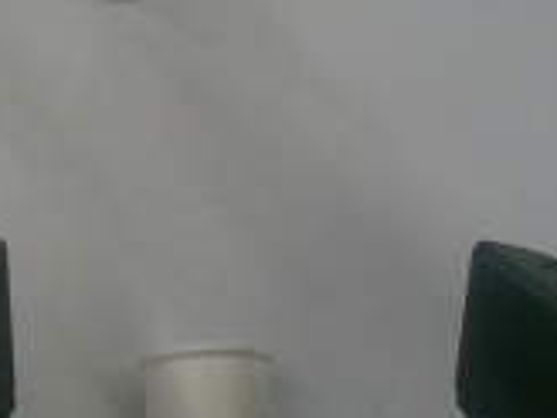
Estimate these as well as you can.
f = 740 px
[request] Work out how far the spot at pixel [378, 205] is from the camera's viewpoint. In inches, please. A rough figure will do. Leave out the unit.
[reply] 7
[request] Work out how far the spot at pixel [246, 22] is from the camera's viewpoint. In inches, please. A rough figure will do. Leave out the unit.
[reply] 8
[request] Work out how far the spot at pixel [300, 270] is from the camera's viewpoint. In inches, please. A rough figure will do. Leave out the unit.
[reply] 7
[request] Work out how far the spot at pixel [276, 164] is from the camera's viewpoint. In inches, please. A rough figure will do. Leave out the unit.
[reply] 7
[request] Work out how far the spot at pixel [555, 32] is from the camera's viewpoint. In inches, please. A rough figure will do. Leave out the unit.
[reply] 8
